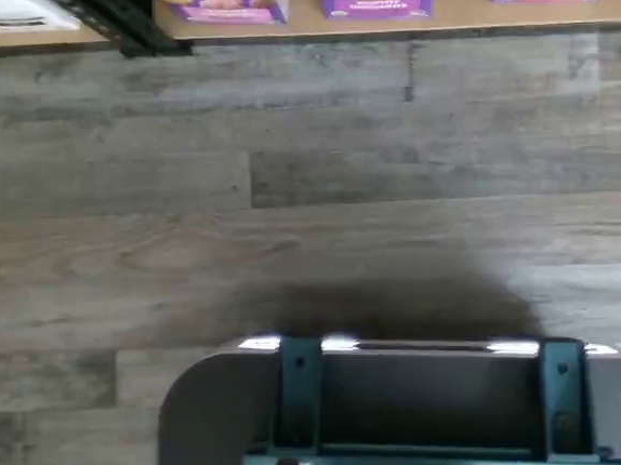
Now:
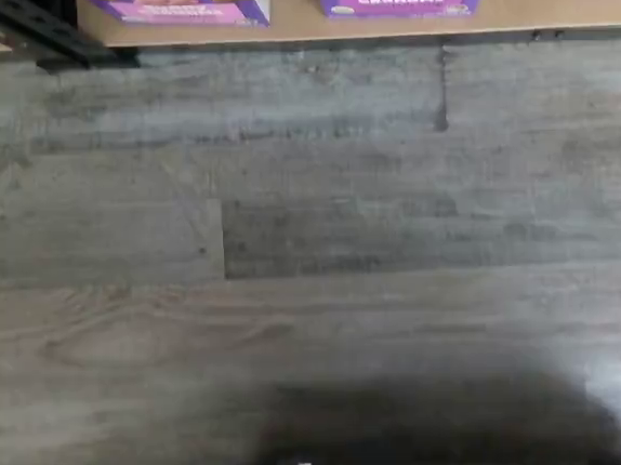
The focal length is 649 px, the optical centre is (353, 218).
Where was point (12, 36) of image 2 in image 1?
[112, 30]
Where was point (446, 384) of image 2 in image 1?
[410, 283]
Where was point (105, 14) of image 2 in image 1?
[172, 15]
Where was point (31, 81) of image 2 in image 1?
[115, 64]
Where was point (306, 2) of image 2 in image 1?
[313, 8]
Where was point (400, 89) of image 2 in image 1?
[379, 71]
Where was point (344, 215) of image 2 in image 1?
[338, 162]
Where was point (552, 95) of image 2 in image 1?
[487, 77]
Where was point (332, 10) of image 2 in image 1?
[331, 13]
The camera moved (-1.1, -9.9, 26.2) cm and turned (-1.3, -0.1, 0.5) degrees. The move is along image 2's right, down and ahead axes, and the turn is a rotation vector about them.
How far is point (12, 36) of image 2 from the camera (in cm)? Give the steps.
Same point in image 1: (112, 30)
Lens distortion: small
Corrected for the turn = (112, 30) rotated by (1.3, 0.1, -0.5) degrees = (110, 16)
Disparity in x = 110 - 12 = 98 px
Pixels from centre = 110 - 353 = -243 px
Depth = (focal length * move right - pixels from centre * move ahead) / disparity = (649 * (-1.1) - (-243) * 26.2) / 98 = (-713.9 - (-6366.6)) / 98 = 5652.7 / 98 = 57.7 cm
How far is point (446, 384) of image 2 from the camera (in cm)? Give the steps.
Same point in image 1: (410, 283)
Lens distortion: small
Corrected for the turn = (410, 283) rotated by (1.3, 0.1, -0.5) degrees = (412, 268)
Disparity in y = 268 - 384 = -116 px
Pixels from centre = 268 - 218 = 50 px
Depth = (focal length * move down - pixels from centre * move ahead) / disparity = (649 * (-9.9) - 50 * 26.2) / (-116) = (-6425.1 - 1310) / (-116) = -7735.1 / (-116) = 66.7 cm
